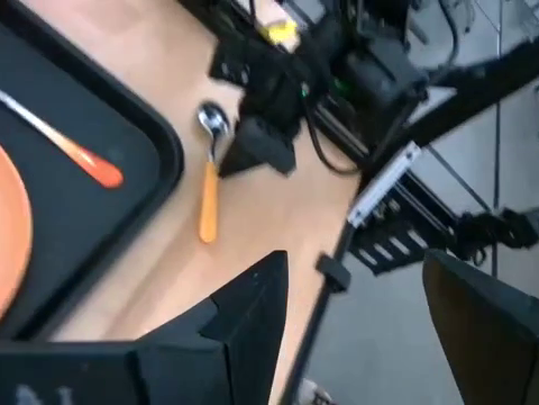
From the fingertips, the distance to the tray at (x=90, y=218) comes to 31.6 centimetres.
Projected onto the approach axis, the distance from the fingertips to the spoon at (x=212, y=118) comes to 37.2 centimetres.
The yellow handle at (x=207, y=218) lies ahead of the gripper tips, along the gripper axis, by 27.5 centimetres.
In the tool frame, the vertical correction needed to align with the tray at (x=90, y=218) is 6.8 centimetres down.
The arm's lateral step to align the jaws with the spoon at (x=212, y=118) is 15.2 centimetres left.
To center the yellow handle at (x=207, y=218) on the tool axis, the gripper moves 14.0 centimetres left and 9.4 centimetres down.
